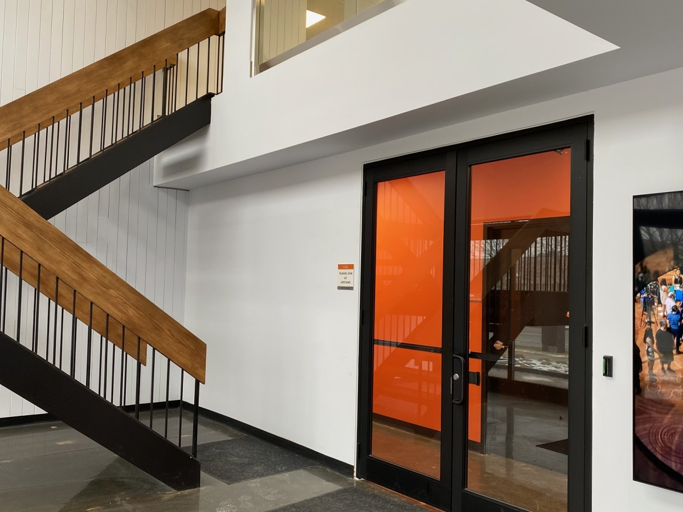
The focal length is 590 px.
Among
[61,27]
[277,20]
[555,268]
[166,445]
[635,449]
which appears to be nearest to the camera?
[635,449]

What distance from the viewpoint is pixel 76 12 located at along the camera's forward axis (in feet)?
21.4

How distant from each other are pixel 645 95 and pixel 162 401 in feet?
20.1

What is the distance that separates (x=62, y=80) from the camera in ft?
17.5

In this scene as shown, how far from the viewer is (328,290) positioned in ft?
16.8

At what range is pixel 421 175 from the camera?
173 inches

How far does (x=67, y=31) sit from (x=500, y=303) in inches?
219

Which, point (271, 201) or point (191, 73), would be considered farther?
point (191, 73)

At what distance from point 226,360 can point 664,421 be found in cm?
459

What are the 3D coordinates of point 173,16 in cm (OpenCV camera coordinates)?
(-203, -289, 716)

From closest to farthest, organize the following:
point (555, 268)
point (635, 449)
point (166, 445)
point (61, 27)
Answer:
point (635, 449)
point (555, 268)
point (166, 445)
point (61, 27)

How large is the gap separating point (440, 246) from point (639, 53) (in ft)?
5.91

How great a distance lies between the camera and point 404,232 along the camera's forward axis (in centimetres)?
448

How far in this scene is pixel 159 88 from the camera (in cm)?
708

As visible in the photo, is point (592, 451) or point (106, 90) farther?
point (106, 90)

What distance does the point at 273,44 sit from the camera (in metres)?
5.26

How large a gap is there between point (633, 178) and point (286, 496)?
10.2ft

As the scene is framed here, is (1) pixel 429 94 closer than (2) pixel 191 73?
Yes

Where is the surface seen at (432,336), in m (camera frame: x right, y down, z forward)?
(0.65, 0.57, 4.22)

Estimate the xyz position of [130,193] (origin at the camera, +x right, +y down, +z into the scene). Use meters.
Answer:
(-2.46, -0.73, 6.89)

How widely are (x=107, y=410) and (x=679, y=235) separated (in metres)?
3.62

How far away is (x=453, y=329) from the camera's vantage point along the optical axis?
4029 mm

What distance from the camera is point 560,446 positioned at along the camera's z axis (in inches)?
135
